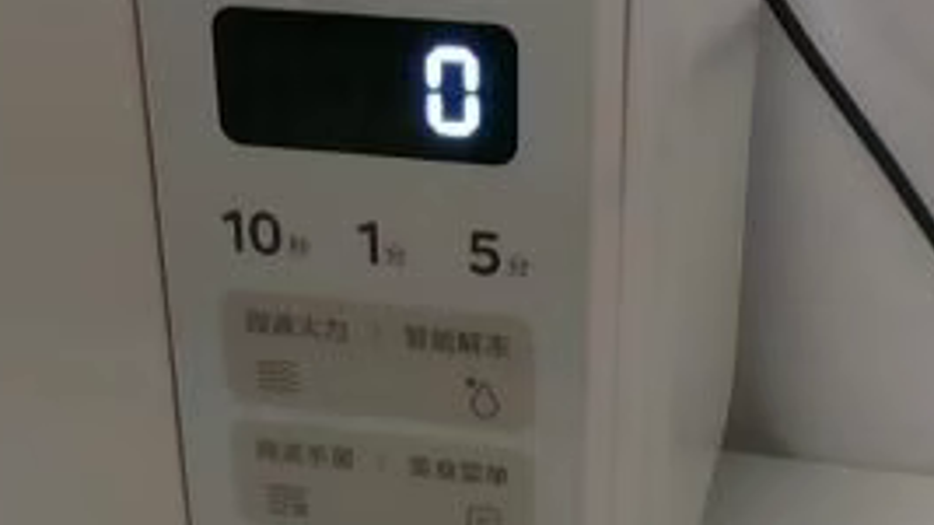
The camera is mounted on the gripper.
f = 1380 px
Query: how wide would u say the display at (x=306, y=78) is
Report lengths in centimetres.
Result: around 2.3 centimetres
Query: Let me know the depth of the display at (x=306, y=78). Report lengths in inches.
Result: around 9.1 inches
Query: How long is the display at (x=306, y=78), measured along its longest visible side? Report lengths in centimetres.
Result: around 5.1 centimetres
